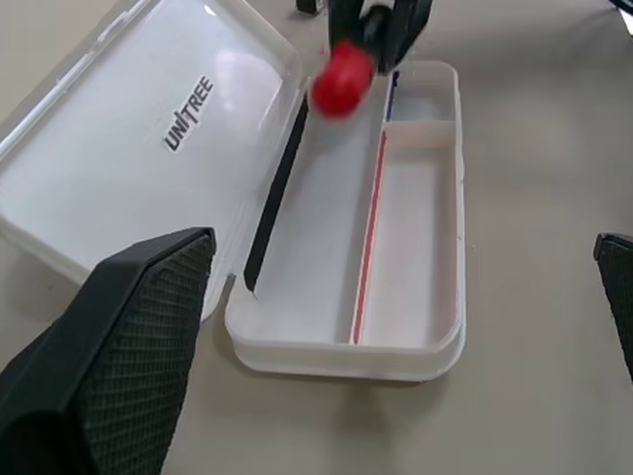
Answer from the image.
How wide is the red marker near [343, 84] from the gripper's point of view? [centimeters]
1.8 cm
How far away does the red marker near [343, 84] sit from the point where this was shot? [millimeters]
220 mm
